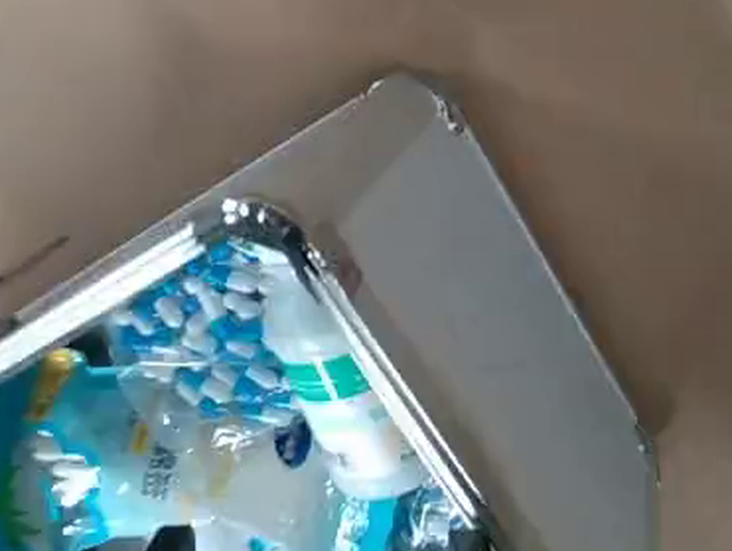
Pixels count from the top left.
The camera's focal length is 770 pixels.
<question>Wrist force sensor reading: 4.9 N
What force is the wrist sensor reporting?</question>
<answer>4.9 N</answer>
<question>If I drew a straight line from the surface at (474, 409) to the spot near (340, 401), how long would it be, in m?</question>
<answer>0.076</answer>
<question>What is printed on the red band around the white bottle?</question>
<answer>The band is green, not red</answer>
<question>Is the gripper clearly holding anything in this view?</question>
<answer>No, nothing is clearly held</answer>
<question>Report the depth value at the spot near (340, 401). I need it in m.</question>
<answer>0.227</answer>
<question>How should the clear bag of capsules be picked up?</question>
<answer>Gently, without tearing the plastic</answer>
